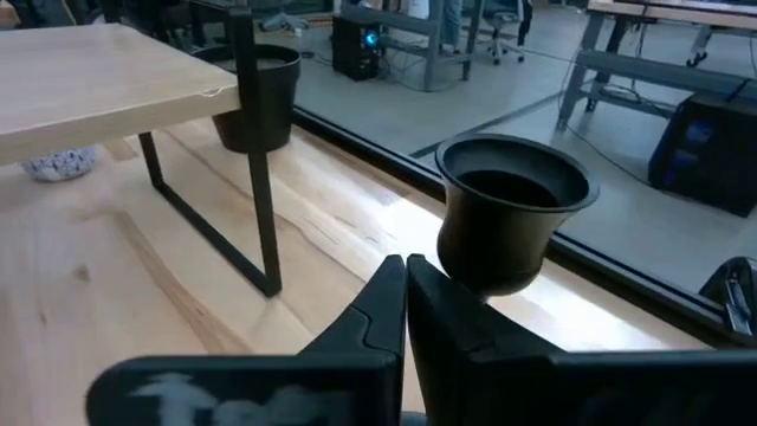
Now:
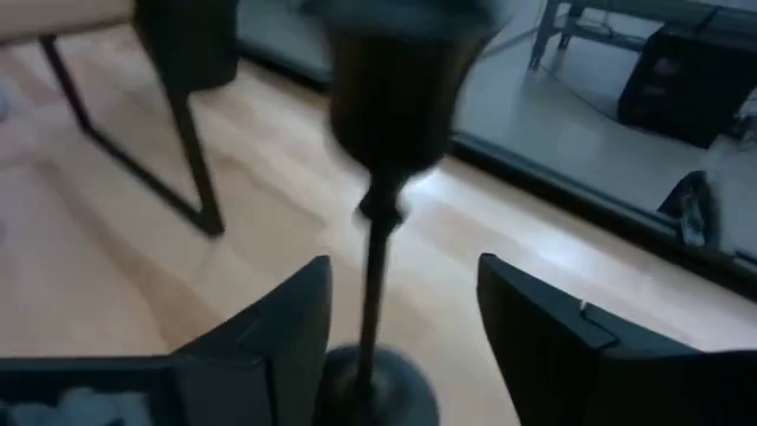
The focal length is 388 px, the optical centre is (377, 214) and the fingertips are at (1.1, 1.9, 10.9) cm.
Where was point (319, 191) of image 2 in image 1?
[364, 254]
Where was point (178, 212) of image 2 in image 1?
[237, 268]
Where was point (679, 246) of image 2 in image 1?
[727, 333]
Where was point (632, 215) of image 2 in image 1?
[674, 298]
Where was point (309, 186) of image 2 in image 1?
[354, 249]
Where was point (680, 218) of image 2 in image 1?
[726, 304]
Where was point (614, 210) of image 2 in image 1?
[656, 291]
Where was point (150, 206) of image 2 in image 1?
[213, 261]
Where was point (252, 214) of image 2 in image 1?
[305, 274]
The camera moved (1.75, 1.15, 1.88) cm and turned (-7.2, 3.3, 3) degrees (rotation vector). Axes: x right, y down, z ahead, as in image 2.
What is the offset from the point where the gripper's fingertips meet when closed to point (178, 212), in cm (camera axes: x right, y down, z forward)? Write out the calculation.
In image 1: (237, 268)
Lens distortion: small
Without the rotation = (237, 268) rotated by (7.2, -3.3, -3) degrees = (215, 227)
Disparity in x = 215 - 178 = 37 px
Pixels from centre = 215 - 377 = -162 px
Depth = (focal length × move right - pixels from centre × move ahead) / disparity = (388 × 1.75 - (-162) × 1.88) / 37 = (679 - (-304.56)) / 37 = 983.56 / 37 = 26.6 cm
Right of the camera ≈ -13.8 cm
Down from the camera ≈ -0.1 cm
From the fingertips = (right, down, depth) - fingertips = (-13.8, -0.1, 26.6) - (1.1, 1.9, 10.9) = (-14.9, -2.0, 15.7) cm
Between the fingers? no
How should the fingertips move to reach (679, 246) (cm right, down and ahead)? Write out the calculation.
In image 1: (727, 333)
Lens distortion: small
Without the rotation = (727, 333) rotated by (7.2, -3.3, -3) degrees = (684, 261)
Disparity in y = 261 - 246 = 15 px
Pixels from centre = 261 - 214 = 47 px
Depth = (focal length × move down - pixels from centre × move ahead) / disparity = (388 × 1.15 - 47 × 1.88) / 15 = (446.2 - 88.36) / 15 = 357.84 / 15 = 23.9 cm
Right of the camera ≈ 18.9 cm
Down from the camera ≈ 2.0 cm
From the fingertips = (right, down, depth) - fingertips = (18.9, 2.0, 23.9) - (1.1, 1.9, 10.9) = (17.8, 0.1, 13.0) cm
Between the fingers? no
